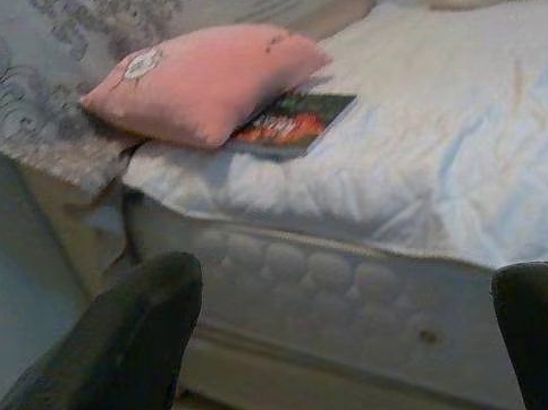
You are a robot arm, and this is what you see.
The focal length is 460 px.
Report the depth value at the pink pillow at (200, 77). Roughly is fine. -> Approximately 0.74 m.
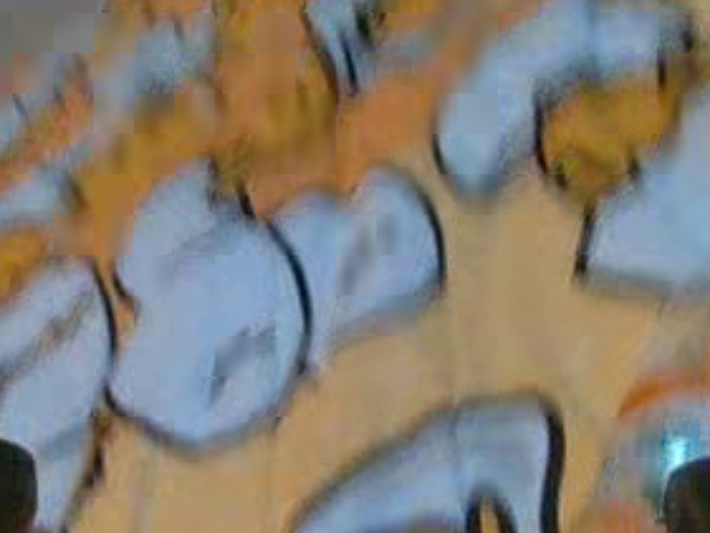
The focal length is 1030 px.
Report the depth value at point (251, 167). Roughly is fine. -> Approximately 0.68 m.
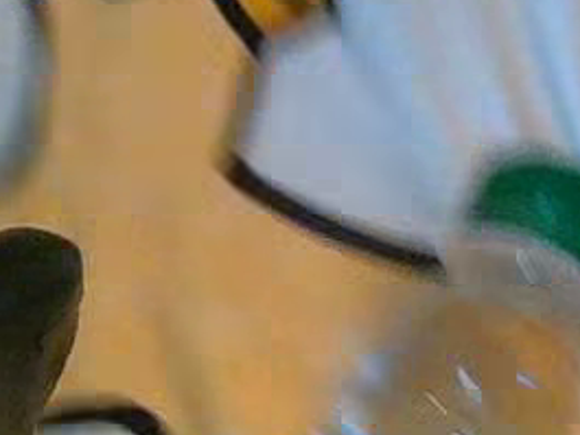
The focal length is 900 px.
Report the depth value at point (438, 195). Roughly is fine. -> Approximately 0.20 m.
